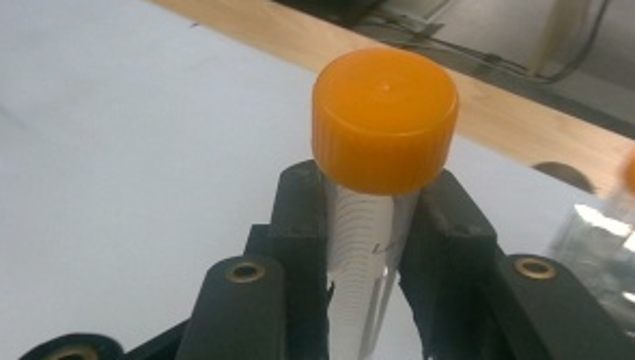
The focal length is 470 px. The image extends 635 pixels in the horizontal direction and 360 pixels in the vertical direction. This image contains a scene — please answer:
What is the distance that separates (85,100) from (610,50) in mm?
1800

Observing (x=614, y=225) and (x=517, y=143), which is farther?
(x=517, y=143)

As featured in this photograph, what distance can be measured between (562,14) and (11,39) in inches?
56.66

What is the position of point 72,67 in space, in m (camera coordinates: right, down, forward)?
(-0.211, -0.096, 0.411)

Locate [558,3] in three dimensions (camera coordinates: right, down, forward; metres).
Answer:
(0.703, -0.514, 1.367)

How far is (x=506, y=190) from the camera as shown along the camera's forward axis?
1.029 feet

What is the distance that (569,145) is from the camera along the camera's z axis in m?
0.371

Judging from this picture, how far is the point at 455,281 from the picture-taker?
75 millimetres

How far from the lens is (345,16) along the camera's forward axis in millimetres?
1598

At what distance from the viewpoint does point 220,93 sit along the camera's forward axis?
1.265 feet

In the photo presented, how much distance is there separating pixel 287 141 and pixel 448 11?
1692 mm

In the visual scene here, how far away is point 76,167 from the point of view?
33.3cm

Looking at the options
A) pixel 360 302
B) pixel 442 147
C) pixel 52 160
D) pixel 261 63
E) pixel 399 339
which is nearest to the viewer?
pixel 442 147

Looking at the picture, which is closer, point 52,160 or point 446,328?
point 446,328

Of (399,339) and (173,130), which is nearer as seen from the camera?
(399,339)

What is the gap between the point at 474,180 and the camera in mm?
320

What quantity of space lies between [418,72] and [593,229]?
177mm

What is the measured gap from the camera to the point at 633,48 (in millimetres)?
1656

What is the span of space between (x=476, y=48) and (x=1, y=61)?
5.028ft

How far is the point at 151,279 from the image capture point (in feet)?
0.891

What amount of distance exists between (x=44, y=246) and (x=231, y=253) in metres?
0.116

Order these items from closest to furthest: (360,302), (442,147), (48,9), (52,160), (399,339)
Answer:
(442,147)
(360,302)
(399,339)
(52,160)
(48,9)

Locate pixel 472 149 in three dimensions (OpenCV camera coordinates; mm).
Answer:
(113, -22, 340)
